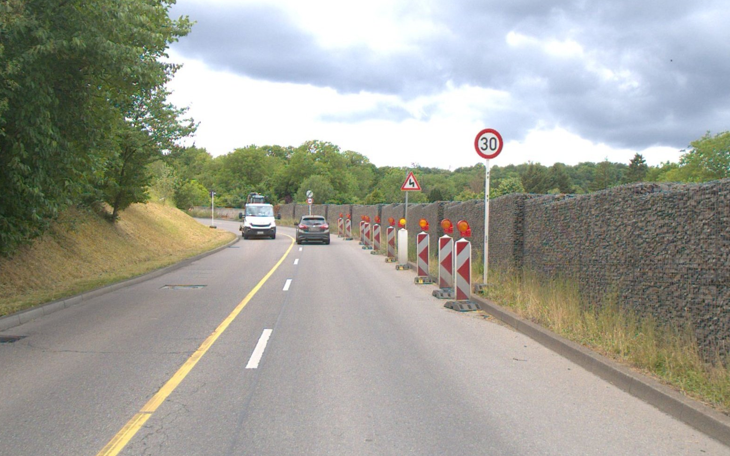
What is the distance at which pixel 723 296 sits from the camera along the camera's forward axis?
777 centimetres

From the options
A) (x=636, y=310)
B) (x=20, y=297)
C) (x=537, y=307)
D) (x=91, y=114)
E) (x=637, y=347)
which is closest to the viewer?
(x=637, y=347)

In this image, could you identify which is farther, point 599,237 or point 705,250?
point 599,237

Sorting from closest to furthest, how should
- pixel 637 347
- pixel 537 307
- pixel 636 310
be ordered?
1. pixel 637 347
2. pixel 636 310
3. pixel 537 307

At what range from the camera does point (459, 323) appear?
465 inches

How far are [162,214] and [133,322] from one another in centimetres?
3119

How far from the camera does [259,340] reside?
32.8 ft

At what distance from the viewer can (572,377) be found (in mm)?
7899

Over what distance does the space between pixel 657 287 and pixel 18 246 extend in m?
12.5

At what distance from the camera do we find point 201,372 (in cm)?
783

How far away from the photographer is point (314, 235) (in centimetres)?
4005

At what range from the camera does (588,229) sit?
11.6 meters

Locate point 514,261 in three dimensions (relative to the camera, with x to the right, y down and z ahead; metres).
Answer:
(3.09, 0.66, 15.71)

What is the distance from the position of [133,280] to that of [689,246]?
1320cm

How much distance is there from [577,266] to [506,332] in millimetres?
1522

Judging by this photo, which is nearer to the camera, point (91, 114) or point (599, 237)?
point (599, 237)

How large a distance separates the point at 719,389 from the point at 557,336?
2.91m

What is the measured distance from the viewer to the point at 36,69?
12.3 meters

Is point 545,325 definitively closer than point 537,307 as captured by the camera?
Yes

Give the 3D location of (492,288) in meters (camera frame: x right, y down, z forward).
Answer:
(2.42, 1.09, 14.46)

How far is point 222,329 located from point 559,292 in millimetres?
4929

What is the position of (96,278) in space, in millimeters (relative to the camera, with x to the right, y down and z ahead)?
(-6405, 1140, 17842)

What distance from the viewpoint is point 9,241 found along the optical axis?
49.3ft
